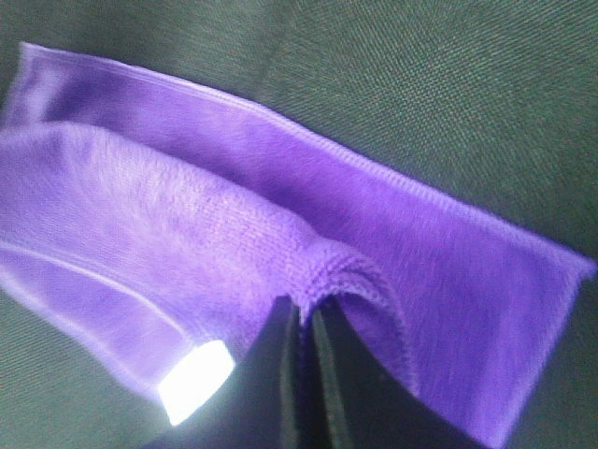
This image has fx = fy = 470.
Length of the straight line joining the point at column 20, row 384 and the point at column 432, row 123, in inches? 9.6 in
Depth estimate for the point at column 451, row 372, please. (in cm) 18.1 cm
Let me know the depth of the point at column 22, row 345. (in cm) 24.6 cm
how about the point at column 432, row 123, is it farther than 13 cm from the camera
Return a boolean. True
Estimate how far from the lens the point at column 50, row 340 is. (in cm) 24.0 cm
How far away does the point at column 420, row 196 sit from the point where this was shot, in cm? 19.3 cm
